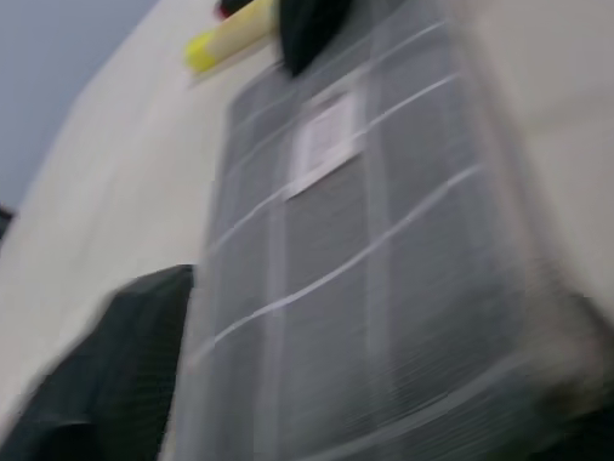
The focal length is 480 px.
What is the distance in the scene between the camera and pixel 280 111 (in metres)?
0.21

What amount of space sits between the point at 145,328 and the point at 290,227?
0.273 ft

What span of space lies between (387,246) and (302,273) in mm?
30

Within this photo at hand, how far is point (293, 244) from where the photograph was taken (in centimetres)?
14.5

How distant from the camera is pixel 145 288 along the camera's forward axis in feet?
0.27

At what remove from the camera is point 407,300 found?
98mm

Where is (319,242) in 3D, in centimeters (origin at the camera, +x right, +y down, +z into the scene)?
(0.3, 0.3, 13.6)

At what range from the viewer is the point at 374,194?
0.13m

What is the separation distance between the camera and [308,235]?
0.464 ft

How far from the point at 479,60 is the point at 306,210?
6.8 cm

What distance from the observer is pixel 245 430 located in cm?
11.3

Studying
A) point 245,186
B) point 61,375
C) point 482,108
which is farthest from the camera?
point 245,186

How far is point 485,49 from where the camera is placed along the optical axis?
144 millimetres

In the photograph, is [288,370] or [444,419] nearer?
[444,419]

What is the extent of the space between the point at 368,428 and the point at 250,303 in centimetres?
6.4

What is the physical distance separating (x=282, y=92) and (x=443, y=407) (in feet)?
0.57

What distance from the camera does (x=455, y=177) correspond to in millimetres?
113

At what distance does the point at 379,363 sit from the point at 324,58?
0.15 m

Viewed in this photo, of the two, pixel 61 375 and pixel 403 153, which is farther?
pixel 403 153

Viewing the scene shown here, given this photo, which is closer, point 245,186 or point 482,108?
point 482,108

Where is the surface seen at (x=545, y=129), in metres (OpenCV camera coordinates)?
(0.057, -0.024, 0.116)

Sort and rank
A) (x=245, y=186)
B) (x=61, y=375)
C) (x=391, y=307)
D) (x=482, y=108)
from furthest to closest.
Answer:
(x=245, y=186), (x=482, y=108), (x=391, y=307), (x=61, y=375)

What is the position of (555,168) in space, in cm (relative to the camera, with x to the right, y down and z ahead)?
(5.5, -1.4, 10.8)
